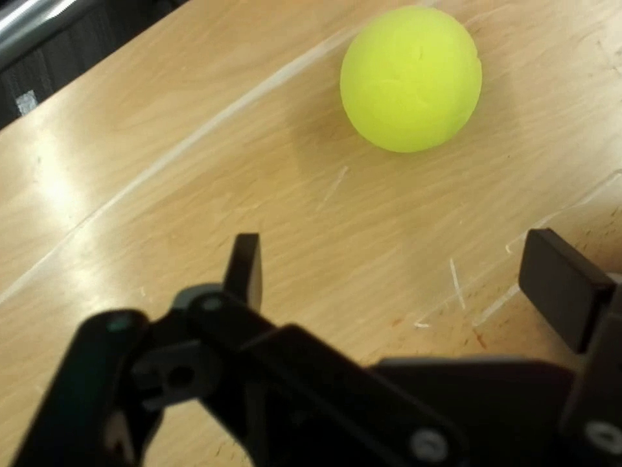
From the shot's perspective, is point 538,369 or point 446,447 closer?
point 446,447

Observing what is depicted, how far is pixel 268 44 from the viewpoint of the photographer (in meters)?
0.242

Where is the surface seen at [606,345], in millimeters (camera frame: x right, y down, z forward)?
(56, 21, 88)

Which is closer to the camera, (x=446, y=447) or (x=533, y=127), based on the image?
(x=446, y=447)

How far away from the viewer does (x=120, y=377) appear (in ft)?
0.295

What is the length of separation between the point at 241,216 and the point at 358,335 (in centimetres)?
8.8

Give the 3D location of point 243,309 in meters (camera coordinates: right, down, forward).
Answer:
(-0.016, 0.017, 0.110)

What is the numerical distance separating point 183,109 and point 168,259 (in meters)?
0.079

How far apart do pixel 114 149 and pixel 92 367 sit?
0.186 metres

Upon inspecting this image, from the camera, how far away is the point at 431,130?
196 mm

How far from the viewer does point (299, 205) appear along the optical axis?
0.247 metres

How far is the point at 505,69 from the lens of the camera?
0.766ft

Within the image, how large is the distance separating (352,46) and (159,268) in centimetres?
15.0

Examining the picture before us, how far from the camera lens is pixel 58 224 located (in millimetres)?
258

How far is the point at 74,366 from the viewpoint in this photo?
0.303 ft

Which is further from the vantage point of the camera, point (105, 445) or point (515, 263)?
point (515, 263)

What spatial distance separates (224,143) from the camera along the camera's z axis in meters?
0.248

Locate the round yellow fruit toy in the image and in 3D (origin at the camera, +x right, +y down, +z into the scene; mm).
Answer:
[410,78], at (40, -61, 187)
